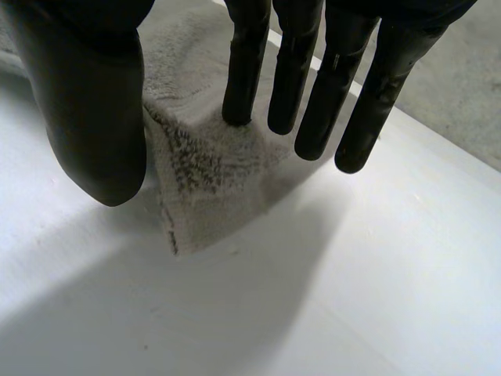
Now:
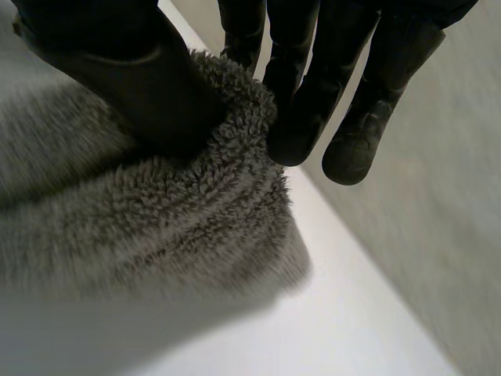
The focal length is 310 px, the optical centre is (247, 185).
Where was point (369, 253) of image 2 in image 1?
[409, 112]
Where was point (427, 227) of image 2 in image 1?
[466, 58]
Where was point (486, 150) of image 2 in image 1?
out of view
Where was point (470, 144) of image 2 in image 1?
out of view
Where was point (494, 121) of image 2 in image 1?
out of view
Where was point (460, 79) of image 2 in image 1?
out of view
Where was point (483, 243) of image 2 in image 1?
out of view
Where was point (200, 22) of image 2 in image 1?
out of view
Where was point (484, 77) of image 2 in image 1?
out of view
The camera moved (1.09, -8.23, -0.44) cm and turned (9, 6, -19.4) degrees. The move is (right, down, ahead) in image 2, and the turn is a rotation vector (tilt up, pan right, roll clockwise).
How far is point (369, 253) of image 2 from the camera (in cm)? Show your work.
Match in image 1: (409, 112)
Lens distortion: small
Corrected for the turn = (409, 112) rotated by (-9, -6, 19.4) degrees = (375, 212)
Disparity in y = 212 - 253 = -41 px
Pixels from centre = 212 - 185 = 27 px
Depth = (focal length * move down - pixels from centre * move ahead) / disparity = (310 * (-8.23) - 27 * (-0.44)) / (-41) = (-2551.3 - (-11.88)) / (-41) = -2539.42 / (-41) = 61.9 cm
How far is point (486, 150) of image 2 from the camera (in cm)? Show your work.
Match in image 1: out of view, so can't triangulate
Estimated depth ~ 51.3 cm
